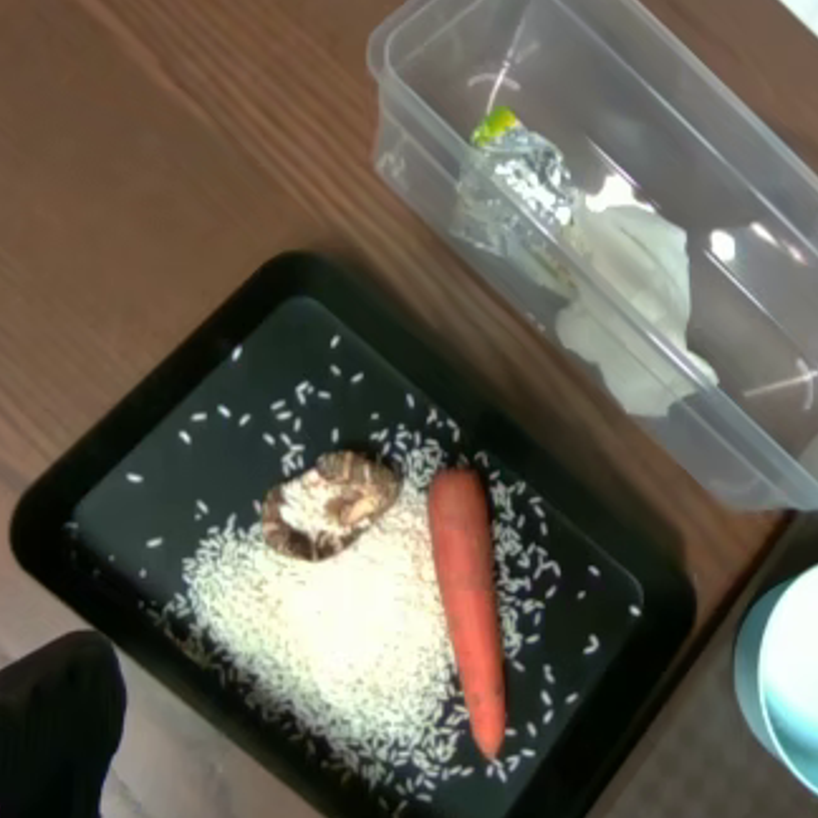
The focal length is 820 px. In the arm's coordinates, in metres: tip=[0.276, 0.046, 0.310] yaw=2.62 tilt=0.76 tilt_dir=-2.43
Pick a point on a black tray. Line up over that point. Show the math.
Black tray: at (92, 508)
Spot straight below the gripper: (305, 610)
Error right in the image ≈ -0.097 m
Error up in the image ≈ 0.043 m
Image right, in the arm's axes = (cos(yaw), sin(yaw)) = (cos(2.62), sin(2.62)) = (-0.867, 0.498)
Image up, in the arm's axes = (-sin(yaw), cos(yaw)) = (-0.498, -0.867)
Move = error right · image right + error up · image up = -0.097 · (-0.867, 0.498) + 0.043 · (-0.498, -0.867) = (0.063, -0.086) m
Target = tip + move = (0.276, 0.046) + (0.063, -0.086) = (0.339, -0.040) m
Length of the move = √(0.063² + (-0.086)²) = 0.107 m
Lined up to begin with (within 0.02 m)? 0.107 ≥ 0.02, so no
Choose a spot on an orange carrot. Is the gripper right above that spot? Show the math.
Orange carrot: at (458, 503)
Spot straight below the gripper: (305, 610)
Error right in the image ≈ 0.065 m
Error up in the image ≈ 0.049 m
Image right, in the arm's axes = (cos(yaw), sin(yaw)) = (cos(2.62), sin(2.62)) = (-0.867, 0.498)
Image up, in the arm's axes = (-sin(yaw), cos(yaw)) = (-0.498, -0.867)
Move = error right · image right + error up · image up = 0.065 · (-0.867, 0.498) + 0.049 · (-0.498, -0.867) = (-0.081, -0.010) m
Target = tip + move = (0.276, 0.046) + (-0.081, -0.010) = (0.195, 0.036) m
Length of the move = √((-0.081)² + (-0.010)²) = 0.082 m
Lined up (within 0.02 m)? 0.082 ≥ 0.02, so no
